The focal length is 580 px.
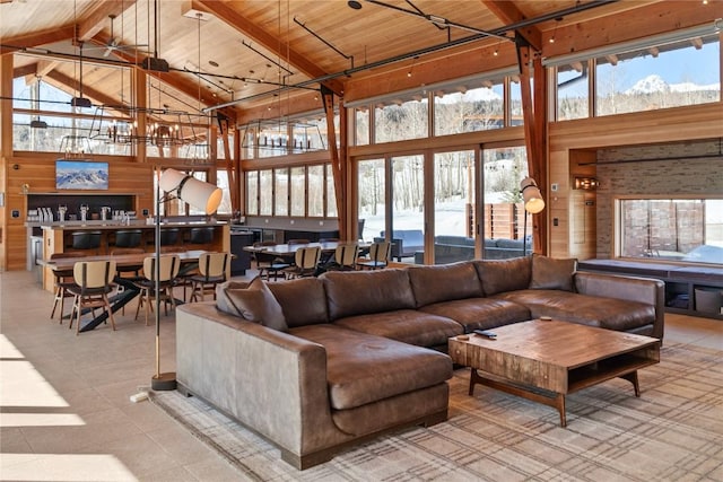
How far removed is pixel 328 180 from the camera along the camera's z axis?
14.6 m

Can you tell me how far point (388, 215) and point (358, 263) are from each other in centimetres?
256

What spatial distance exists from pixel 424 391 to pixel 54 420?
2.45 meters

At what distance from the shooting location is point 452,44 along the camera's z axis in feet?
28.5

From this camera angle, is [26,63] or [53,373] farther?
[26,63]

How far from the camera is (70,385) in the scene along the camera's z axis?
4.60 metres

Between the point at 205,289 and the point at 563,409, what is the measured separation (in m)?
5.98

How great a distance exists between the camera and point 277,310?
414 cm

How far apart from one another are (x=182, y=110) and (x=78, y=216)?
13.8 feet

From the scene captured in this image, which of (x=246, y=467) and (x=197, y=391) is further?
(x=197, y=391)

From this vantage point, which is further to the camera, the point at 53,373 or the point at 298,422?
the point at 53,373

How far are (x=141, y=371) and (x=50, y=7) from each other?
915 cm

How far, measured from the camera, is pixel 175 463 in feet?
10.5

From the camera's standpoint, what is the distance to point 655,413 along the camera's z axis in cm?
400

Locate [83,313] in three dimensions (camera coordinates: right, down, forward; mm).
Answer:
(-3488, 906, 7277)

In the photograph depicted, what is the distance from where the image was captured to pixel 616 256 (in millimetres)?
9242

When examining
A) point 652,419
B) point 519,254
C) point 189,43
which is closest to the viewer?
point 652,419

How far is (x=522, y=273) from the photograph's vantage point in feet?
21.7

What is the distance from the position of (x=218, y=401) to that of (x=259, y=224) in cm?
1353

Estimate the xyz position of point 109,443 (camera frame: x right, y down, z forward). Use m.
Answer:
(-1.51, 1.21, 3.48)

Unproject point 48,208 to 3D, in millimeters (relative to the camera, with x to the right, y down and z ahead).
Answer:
(-7512, -785, 13922)

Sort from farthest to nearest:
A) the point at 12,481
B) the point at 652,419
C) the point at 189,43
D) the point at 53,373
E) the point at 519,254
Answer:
the point at 189,43
the point at 519,254
the point at 53,373
the point at 652,419
the point at 12,481

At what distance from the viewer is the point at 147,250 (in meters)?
10.8
